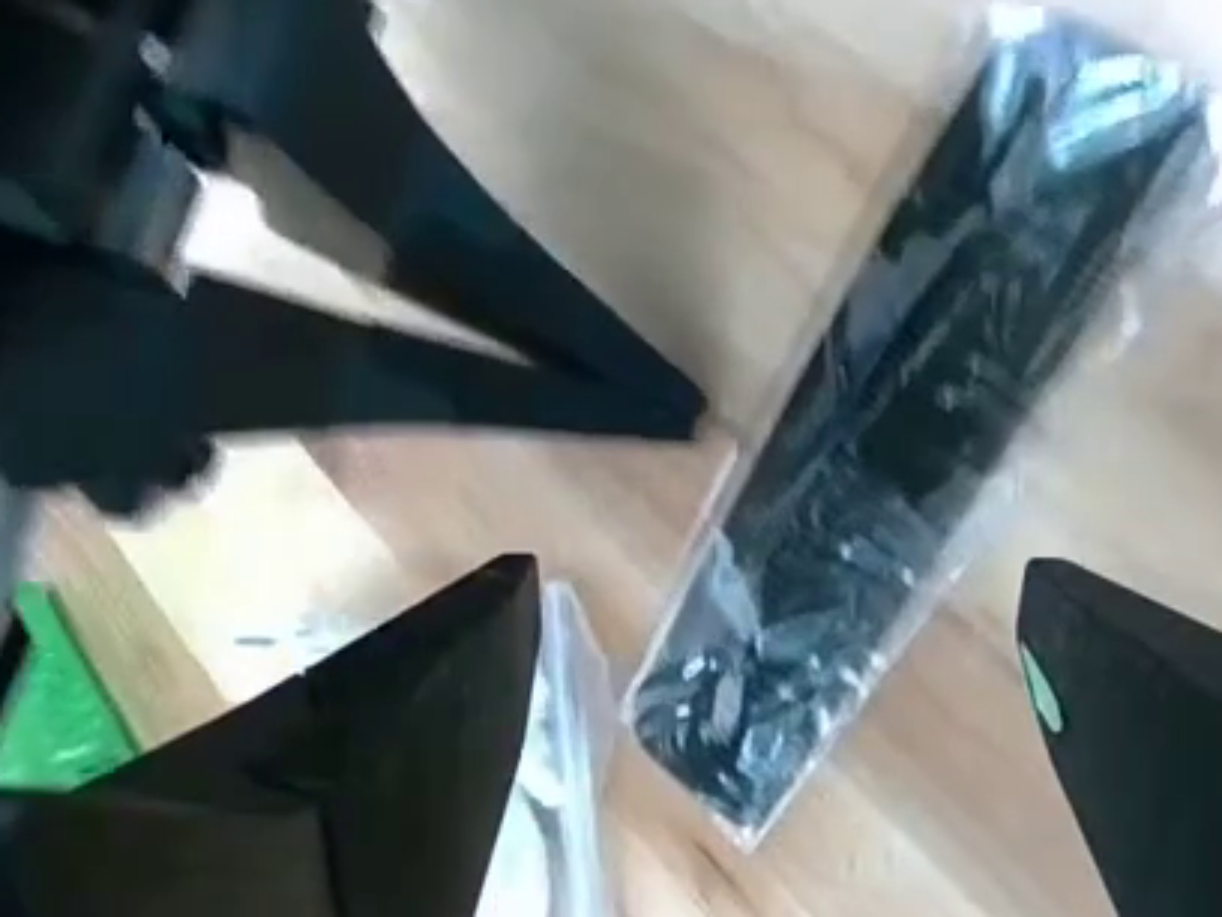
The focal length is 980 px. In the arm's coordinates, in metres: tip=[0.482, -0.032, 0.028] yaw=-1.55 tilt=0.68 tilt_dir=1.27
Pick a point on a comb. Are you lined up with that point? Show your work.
Comb: pixel (932, 400)
Spot straight below the gripper: (920, 529)
Error right in the image ≈ 0.001 m
Error up in the image ≈ 0.018 m
Image right, in the arm's axes = (cos(yaw), sin(yaw)) = (cos(-1.55), sin(-1.55)) = (0.021, -1.000)
Image up, in the arm's axes = (-sin(yaw), cos(yaw)) = (1.000, 0.021)
Move = error right × image right + error up × image up = 0.001 × (0.021, -1.000) + 0.018 × (1.000, 0.021) = (0.018, -0.001) m
New position = tip + move = (0.482, -0.032) + (0.018, -0.001) = (0.500, -0.033) m
Distance to move = √(0.018² + (-0.001)²) = 0.018 m
Lined up (within 0.02 m)? 0.018 < 0.02, so yes
